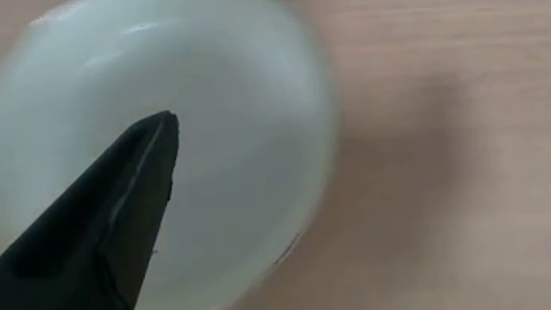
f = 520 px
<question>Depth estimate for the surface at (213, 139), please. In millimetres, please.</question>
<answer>191 millimetres</answer>
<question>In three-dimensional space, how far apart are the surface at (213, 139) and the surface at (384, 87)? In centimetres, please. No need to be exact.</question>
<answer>7 centimetres</answer>
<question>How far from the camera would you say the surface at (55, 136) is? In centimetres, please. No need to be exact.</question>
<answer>21 centimetres</answer>
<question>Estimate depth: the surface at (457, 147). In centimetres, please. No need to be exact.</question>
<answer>17 centimetres</answer>
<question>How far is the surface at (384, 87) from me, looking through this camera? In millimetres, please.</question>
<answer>186 millimetres</answer>
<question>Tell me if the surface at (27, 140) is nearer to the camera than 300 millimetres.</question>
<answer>yes</answer>
